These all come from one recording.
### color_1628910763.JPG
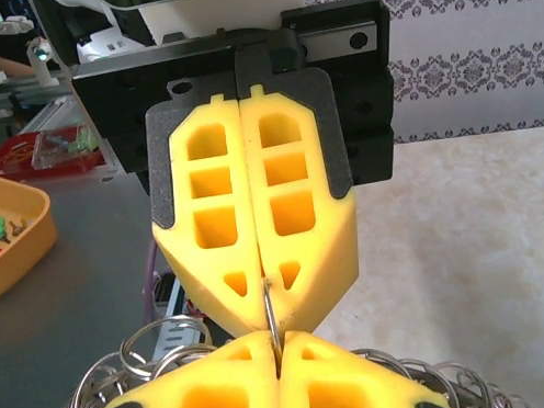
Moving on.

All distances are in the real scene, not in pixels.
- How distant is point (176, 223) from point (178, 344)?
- ~14.9 inches.
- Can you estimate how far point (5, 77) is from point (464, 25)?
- ~45.6 inches.
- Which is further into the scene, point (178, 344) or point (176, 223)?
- Point (178, 344).
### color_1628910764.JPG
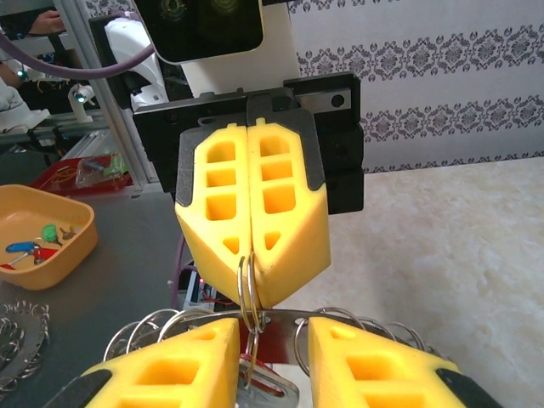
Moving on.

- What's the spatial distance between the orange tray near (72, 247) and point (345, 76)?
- ~21.5 inches.
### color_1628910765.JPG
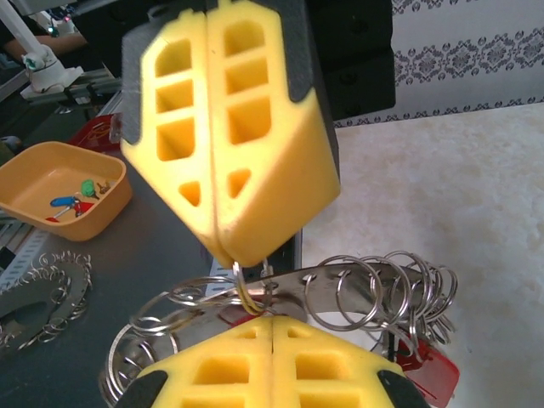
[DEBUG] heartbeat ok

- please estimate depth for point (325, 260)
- ~16.7 inches.
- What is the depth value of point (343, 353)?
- ~2.7 inches.
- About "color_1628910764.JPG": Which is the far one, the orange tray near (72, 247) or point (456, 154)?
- Point (456, 154).
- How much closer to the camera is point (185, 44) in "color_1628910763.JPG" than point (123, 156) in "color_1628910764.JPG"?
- 22.9 inches.
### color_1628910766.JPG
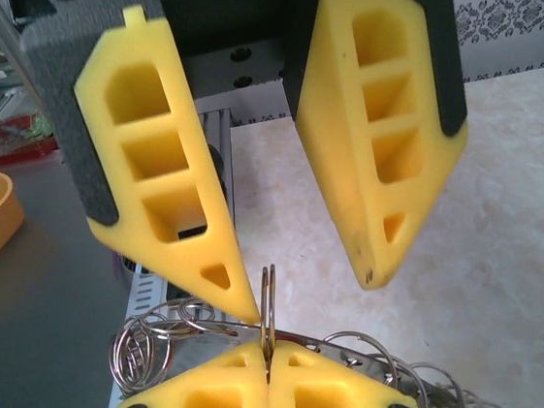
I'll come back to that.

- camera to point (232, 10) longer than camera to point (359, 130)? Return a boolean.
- True
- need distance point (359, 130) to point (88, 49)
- ~2.1 inches.
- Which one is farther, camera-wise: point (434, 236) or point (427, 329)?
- Point (434, 236).
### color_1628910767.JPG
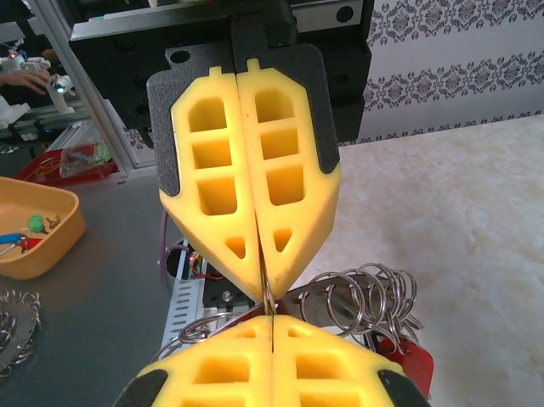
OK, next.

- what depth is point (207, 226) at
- ~3.5 inches.
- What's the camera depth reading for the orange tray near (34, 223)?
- ~24.3 inches.
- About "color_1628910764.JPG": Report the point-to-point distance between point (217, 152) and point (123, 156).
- ~26.4 inches.
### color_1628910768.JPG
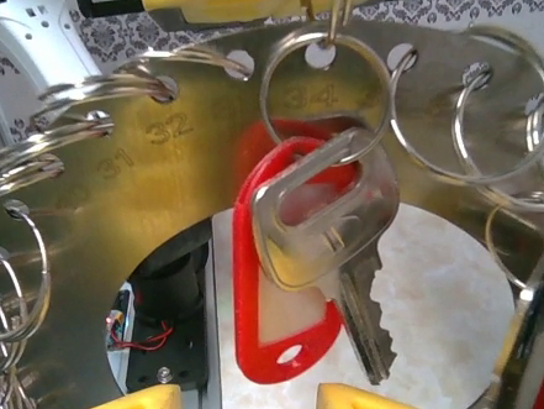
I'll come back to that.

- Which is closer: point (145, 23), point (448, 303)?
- Point (448, 303).
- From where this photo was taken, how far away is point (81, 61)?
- ~16.0 inches.
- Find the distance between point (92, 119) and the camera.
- ~4.5 inches.
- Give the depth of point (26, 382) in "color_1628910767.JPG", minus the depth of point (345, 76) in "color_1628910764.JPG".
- 9.9 inches.
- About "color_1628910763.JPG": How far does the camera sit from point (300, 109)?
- ~4.5 inches.
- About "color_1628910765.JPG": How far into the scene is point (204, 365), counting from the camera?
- ~2.7 inches.
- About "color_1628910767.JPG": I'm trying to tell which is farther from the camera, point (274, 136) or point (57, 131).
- Point (57, 131).
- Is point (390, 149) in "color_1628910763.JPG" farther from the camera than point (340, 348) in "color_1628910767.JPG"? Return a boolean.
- True
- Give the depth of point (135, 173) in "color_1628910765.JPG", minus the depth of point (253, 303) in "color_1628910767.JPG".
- 9.9 inches.
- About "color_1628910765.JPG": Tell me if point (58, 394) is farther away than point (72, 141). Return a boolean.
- False
